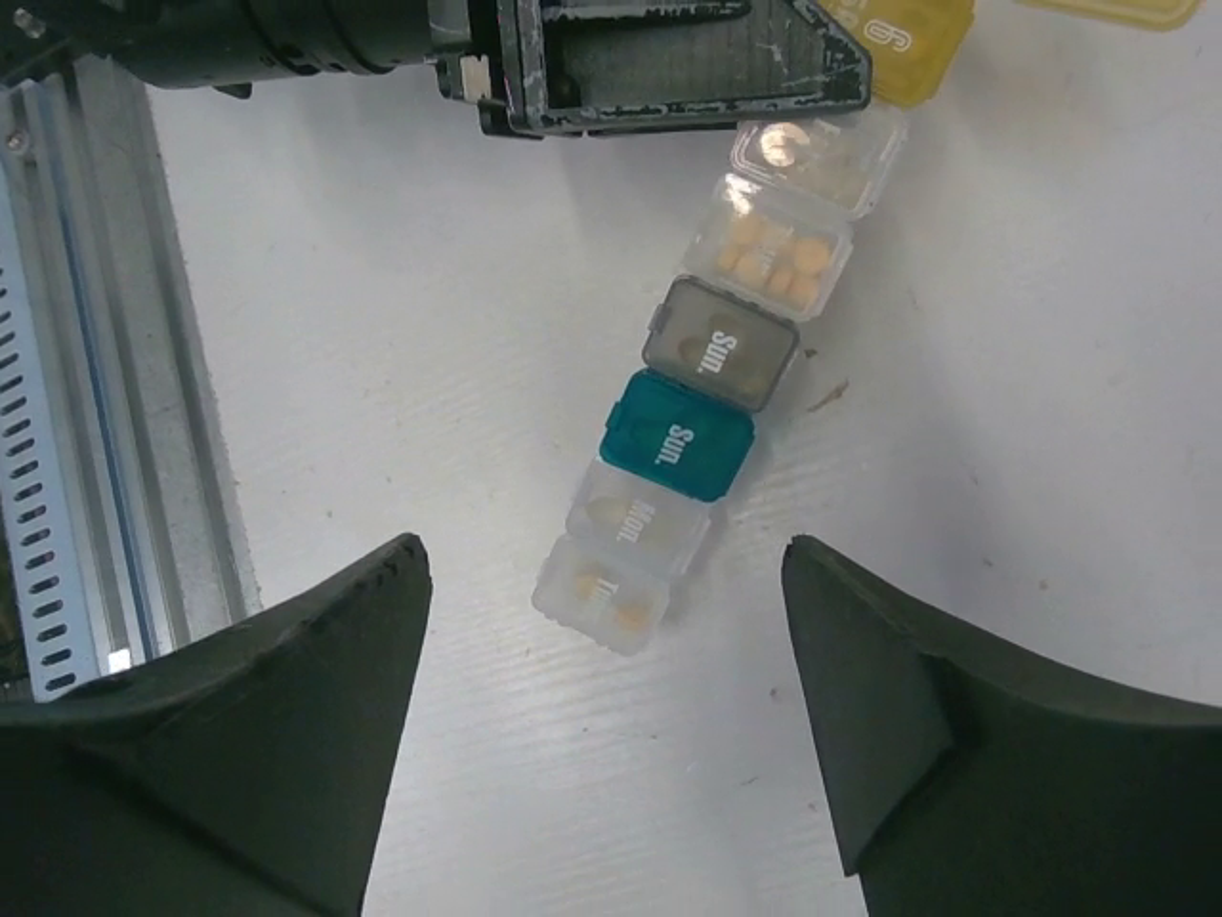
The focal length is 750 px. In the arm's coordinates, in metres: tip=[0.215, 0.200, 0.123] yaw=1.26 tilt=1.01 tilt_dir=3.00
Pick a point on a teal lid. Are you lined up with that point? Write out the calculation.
Teal lid: at (676, 438)
Spot straight below the gripper: (678, 550)
Gap right in the image ≈ 0.003 m
Gap up in the image ≈ 0.031 m
Image right, in the arm's axes = (cos(yaw), sin(yaw)) = (cos(1.26), sin(1.26)) = (0.306, 0.952)
Image up, in the arm's axes = (-sin(yaw), cos(yaw)) = (-0.952, 0.306)
Move = gap right × image right + gap up × image up = 0.003 × (0.306, 0.952) + 0.031 × (-0.952, 0.306) = (-0.029, 0.012) m
New position = tip + move = (0.215, 0.200) + (-0.029, 0.012) = (0.186, 0.212) m
Distance to move = √((-0.029)² + 0.012²) = 0.031 m
Lined up (within 0.02 m)? 0.031 ≥ 0.02, so no
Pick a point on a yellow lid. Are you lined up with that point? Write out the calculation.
Yellow lid: at (909, 37)
Spot straight below the gripper: (678, 550)
Gap right in the image ≈ 0.065 m
Gap up in the image ≈ 0.124 m
Image right, in the arm's axes = (cos(yaw), sin(yaw)) = (cos(1.26), sin(1.26)) = (0.306, 0.952)
Image up, in the arm's axes = (-sin(yaw), cos(yaw)) = (-0.952, 0.306)
Move = gap right × image right + gap up × image up = 0.065 × (0.306, 0.952) + 0.124 × (-0.952, 0.306) = (-0.098, 0.100) m
New position = tip + move = (0.215, 0.200) + (-0.098, 0.100) = (0.117, 0.300) m
Distance to move = √((-0.098)² + 0.100²) = 0.140 m
Lined up (within 0.02 m)? 0.140 ≥ 0.02, so no
